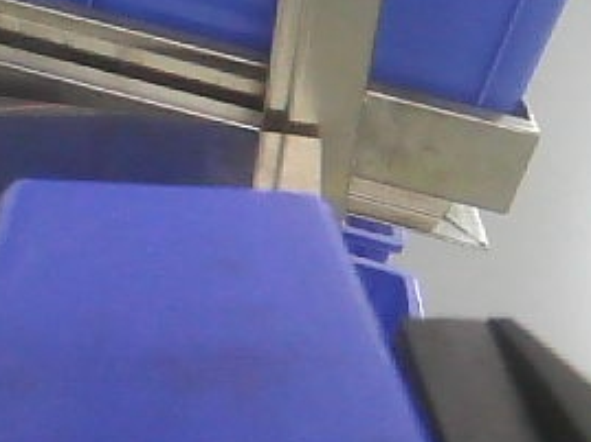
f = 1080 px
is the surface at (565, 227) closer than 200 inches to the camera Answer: Yes
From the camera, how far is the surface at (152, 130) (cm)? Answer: I'd estimate 70.6 centimetres.
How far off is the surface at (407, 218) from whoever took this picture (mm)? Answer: I'd say 820 millimetres.
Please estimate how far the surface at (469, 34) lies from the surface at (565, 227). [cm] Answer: Around 180.1 centimetres, point to point.
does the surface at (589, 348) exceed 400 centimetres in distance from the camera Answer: No
